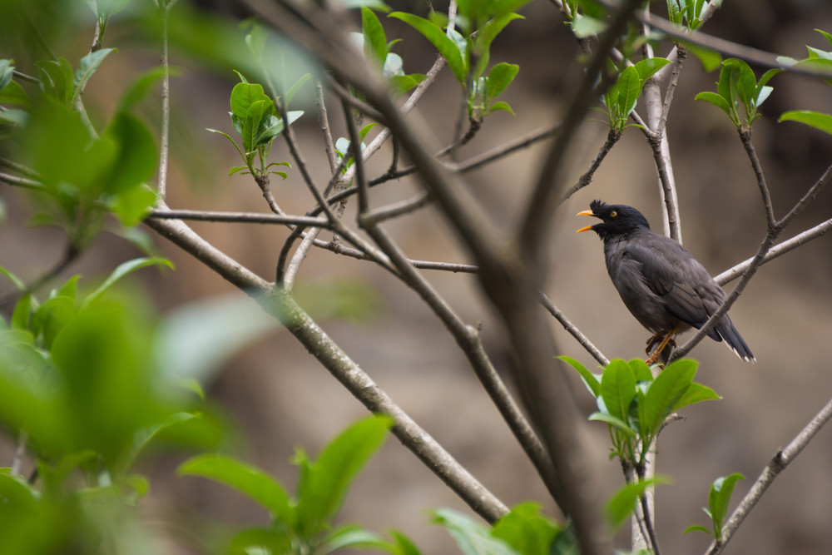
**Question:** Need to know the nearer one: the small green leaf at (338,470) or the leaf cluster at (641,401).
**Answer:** the small green leaf

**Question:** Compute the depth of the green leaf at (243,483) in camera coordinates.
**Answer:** 52.6 centimetres

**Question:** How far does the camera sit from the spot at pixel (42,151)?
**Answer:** 46.4 centimetres

